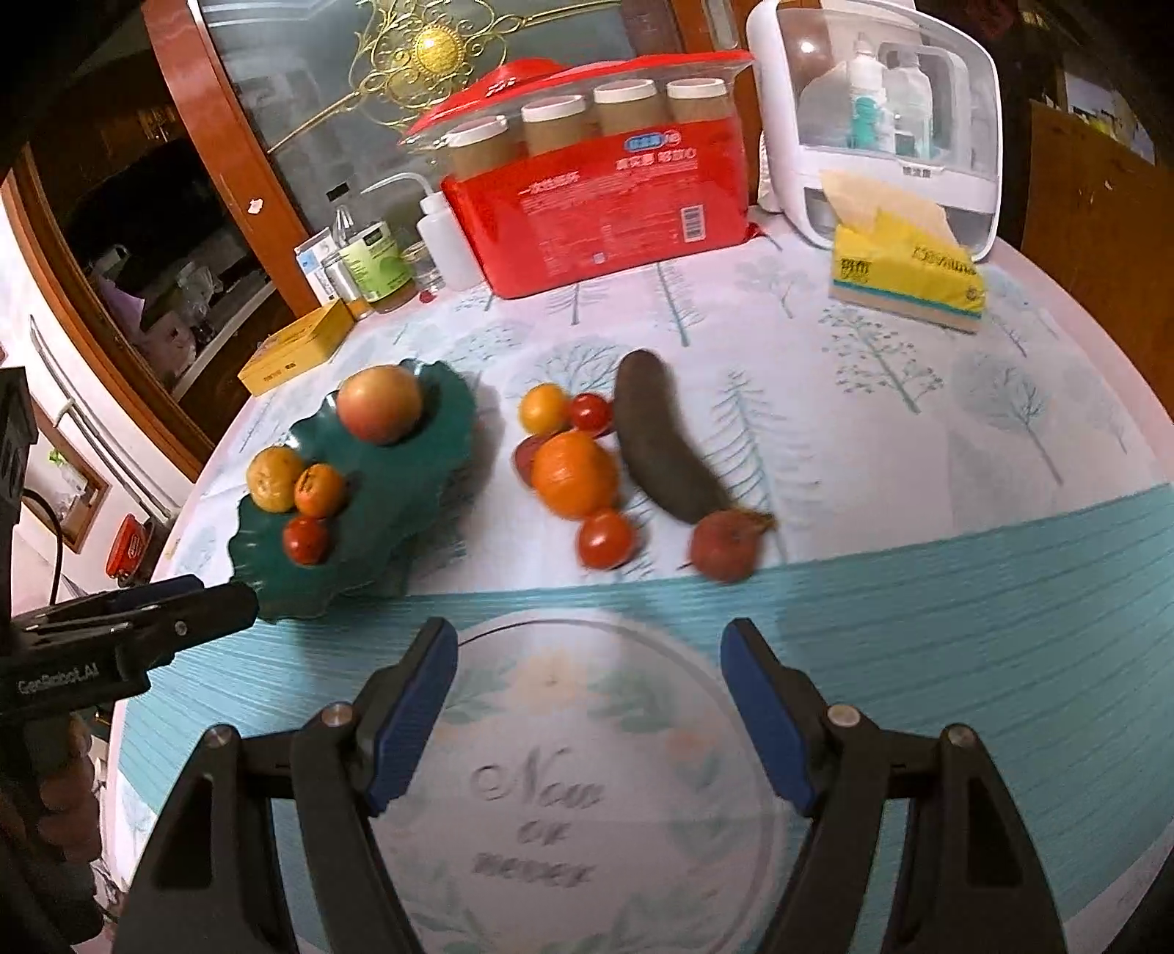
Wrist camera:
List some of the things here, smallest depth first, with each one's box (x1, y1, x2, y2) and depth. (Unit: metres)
- red tomato: [577, 510, 637, 570]; 0.207 m
- orange fruit: [531, 430, 619, 520]; 0.213 m
- dark brown eggplant: [613, 350, 733, 524]; 0.220 m
- yellow tissue pack: [831, 208, 985, 332]; 0.250 m
- red tomato: [282, 516, 329, 566]; 0.259 m
- red tomato: [569, 393, 612, 437]; 0.264 m
- orange fruit: [519, 383, 569, 435]; 0.271 m
- orange fruit: [294, 463, 347, 519]; 0.273 m
- red apple: [336, 365, 423, 445]; 0.290 m
- orange fruit: [246, 445, 305, 513]; 0.291 m
- green leaf-shaped plate: [228, 360, 475, 622]; 0.294 m
- red paper cup package: [406, 51, 751, 298]; 0.314 m
- white squeeze bottle: [363, 172, 485, 292]; 0.458 m
- green label bottle: [339, 222, 412, 307]; 0.473 m
- yellow cardboard box: [238, 300, 354, 396]; 0.479 m

